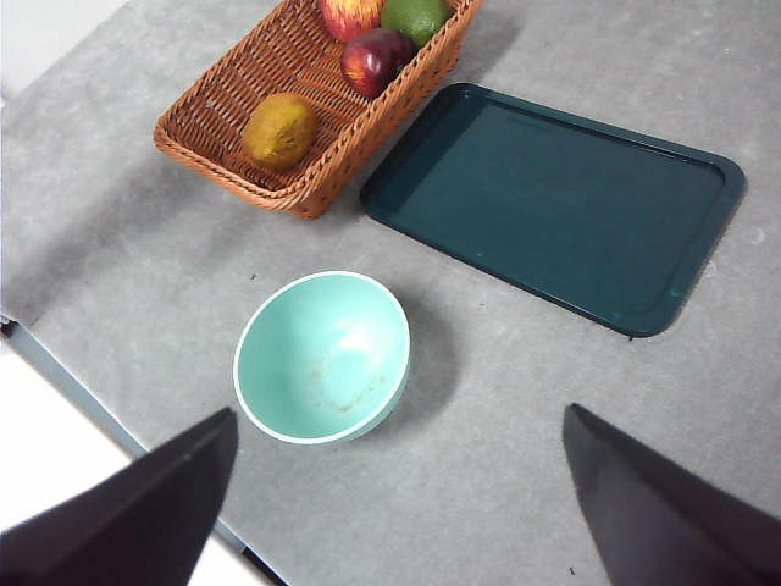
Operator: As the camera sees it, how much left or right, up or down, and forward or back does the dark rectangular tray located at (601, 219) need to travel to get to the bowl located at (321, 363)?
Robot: Left 209 mm, down 108 mm, back 6 mm.
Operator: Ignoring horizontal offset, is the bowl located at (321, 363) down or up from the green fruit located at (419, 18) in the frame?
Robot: Down.
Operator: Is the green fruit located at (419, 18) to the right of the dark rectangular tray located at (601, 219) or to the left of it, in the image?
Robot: Left.
